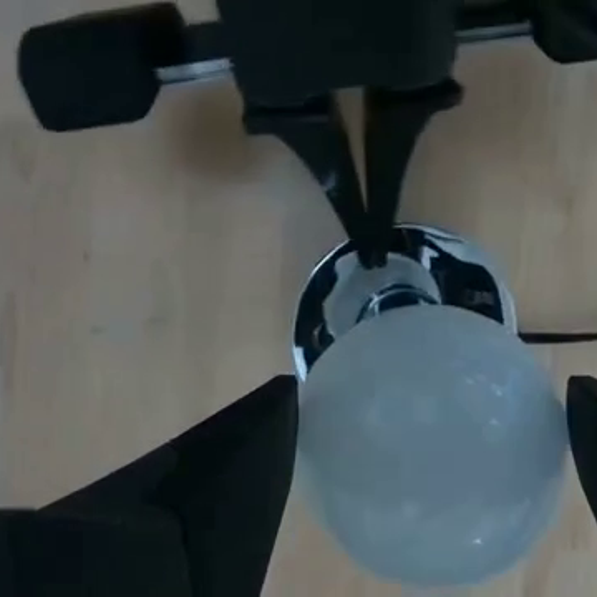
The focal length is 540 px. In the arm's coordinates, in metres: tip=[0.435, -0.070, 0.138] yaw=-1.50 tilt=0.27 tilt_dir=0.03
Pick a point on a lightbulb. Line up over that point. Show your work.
Lightbulb: pixel (428, 422)
Spot straight below the gripper: (431, 392)
Offset right in the image ≈ -0.001 m
Offset up in the image ≈ -0.004 m
Image right, in the arm's axes = (cos(yaw), sin(yaw)) = (cos(-1.50), sin(-1.50)) = (0.071, -0.997)
Image up, in the arm's axes = (-sin(yaw), cos(yaw)) = (0.997, 0.071)
Move = offset right · image right + offset up · image up = -0.001 · (0.071, -0.997) + (-0.004) · (0.997, 0.071) = (-0.004, 0.001) m
Goal = tip + move = (0.435, -0.070) + (-0.004, 0.001) = (0.431, -0.069) m
Length of the move = √((-0.004)² + 0.001²) = 0.004 m
Already lined up (within 0.02 m)? 0.004 < 0.02, so yes
